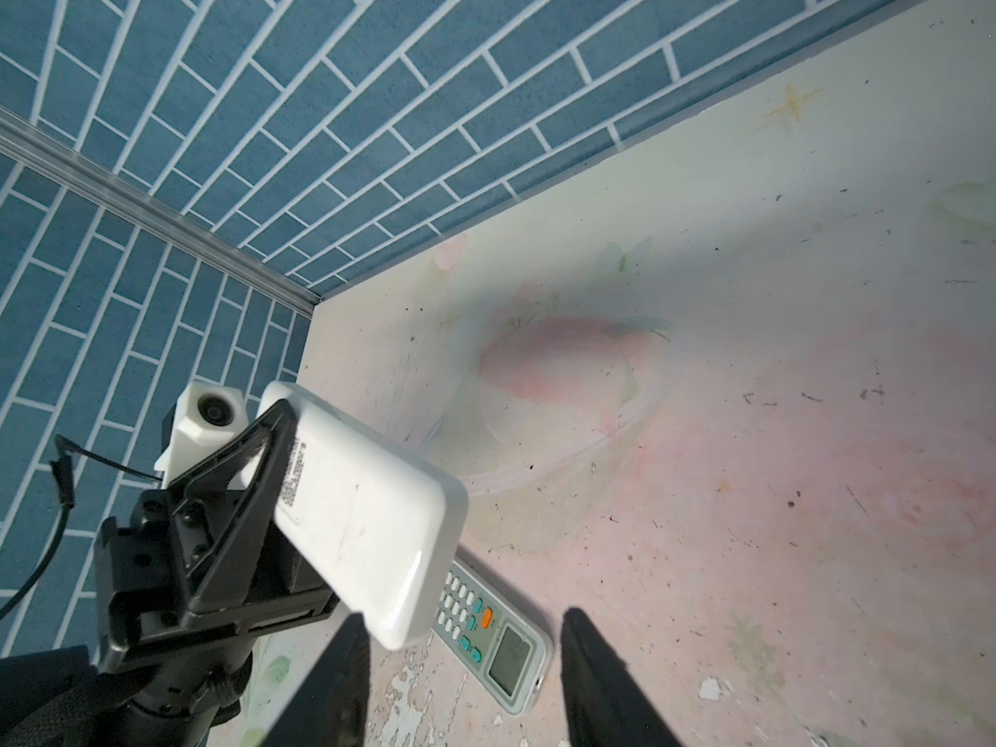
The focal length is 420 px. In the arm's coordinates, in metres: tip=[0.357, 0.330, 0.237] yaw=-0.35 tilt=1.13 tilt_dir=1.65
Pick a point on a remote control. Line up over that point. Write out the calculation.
Remote control: pixel (500, 644)
Spot straight below the gripper: (710, 634)
Offset right in the image: about -0.136 m
Offset up in the image: about -0.005 m
Image right, in the arm's axes = (cos(yaw), sin(yaw)) = (cos(-0.35), sin(-0.35)) = (0.939, -0.343)
Image up, in the arm's axes = (-sin(yaw), cos(yaw)) = (0.343, 0.939)
Move = offset right * image right + offset up * image up = -0.136 * (0.939, -0.343) + (-0.005) * (0.343, 0.939) = (-0.129, 0.042) m
Goal = tip + move = (0.357, 0.330) + (-0.129, 0.042) = (0.228, 0.372) m
Length of the move = sqrt((-0.129)^2 + 0.042^2) = 0.136 m
Lined up before the move (within 0.02 m)? 0.136 >= 0.02, so no
